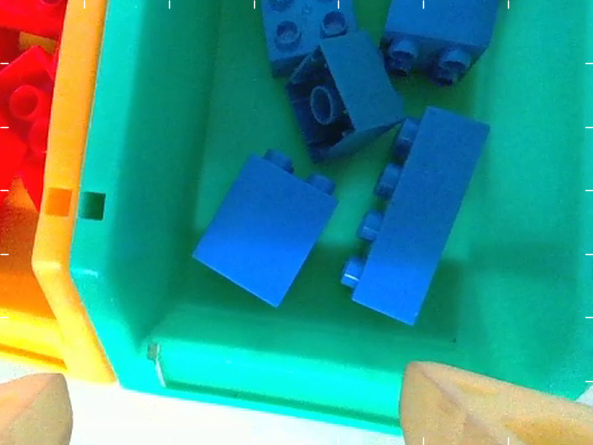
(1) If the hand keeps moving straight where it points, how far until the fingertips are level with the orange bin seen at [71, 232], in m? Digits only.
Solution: 0.040
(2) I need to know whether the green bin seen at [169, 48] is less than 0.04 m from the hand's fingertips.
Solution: No.
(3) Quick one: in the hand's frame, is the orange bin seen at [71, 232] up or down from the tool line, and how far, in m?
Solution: 0.011 up
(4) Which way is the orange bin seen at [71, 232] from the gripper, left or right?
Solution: left
